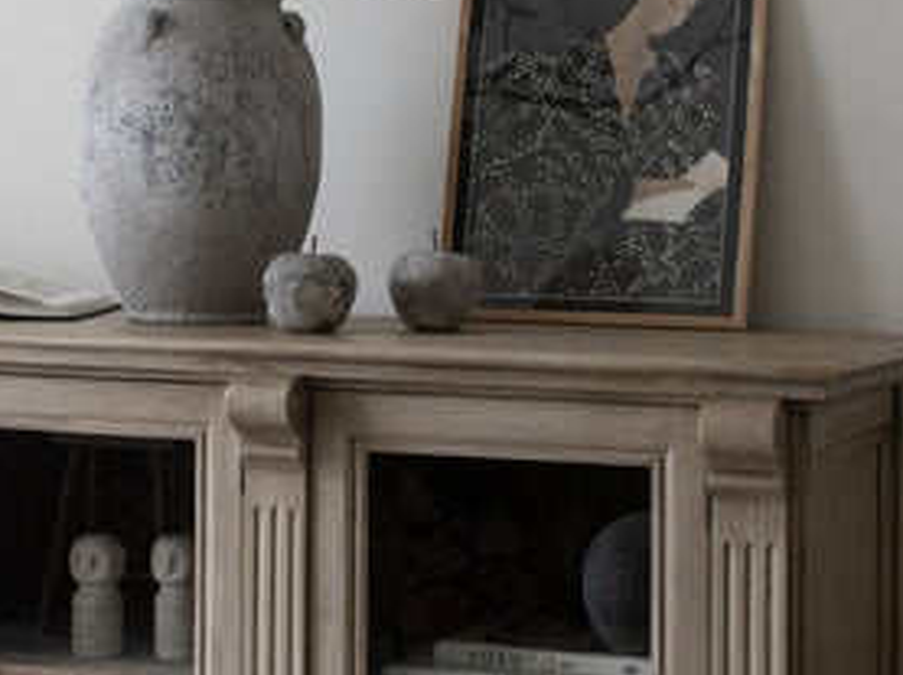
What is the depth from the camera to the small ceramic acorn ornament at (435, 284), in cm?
220.5
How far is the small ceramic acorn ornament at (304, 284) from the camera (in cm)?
215.2
